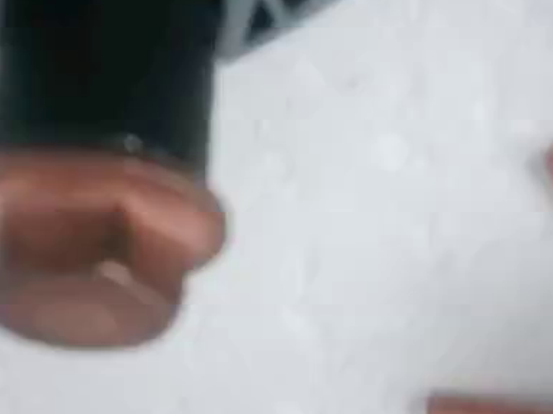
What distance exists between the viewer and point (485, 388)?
0.281 m

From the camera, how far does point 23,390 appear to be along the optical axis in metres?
0.280

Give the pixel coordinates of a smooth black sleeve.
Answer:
(103, 64)

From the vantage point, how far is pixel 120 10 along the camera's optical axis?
103 mm

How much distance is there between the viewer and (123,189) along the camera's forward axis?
0.307 ft

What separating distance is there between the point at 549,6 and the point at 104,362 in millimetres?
265

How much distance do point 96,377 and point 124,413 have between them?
20mm

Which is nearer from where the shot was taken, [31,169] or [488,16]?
[31,169]

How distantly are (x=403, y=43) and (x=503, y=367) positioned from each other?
15.7 centimetres

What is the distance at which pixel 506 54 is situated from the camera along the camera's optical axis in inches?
12.61

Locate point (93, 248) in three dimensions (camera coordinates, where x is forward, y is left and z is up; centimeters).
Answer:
(9.3, 2.6, -0.6)

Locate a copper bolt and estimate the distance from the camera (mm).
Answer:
(88,247), 93 mm

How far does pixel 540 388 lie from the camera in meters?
0.281

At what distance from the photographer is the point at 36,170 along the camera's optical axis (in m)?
0.092

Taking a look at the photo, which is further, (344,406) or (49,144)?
(344,406)

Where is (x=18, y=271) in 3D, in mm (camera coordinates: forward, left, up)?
(93, 37, -9)

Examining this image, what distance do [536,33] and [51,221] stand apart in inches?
11.37

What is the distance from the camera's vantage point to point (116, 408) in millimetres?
278
